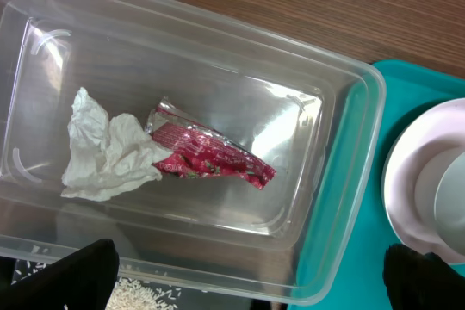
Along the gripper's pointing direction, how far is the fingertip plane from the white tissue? Approx. 145mm.
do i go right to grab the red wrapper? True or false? false
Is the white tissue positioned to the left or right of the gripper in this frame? I'm going with left.
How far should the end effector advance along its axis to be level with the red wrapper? That'd be 162mm.
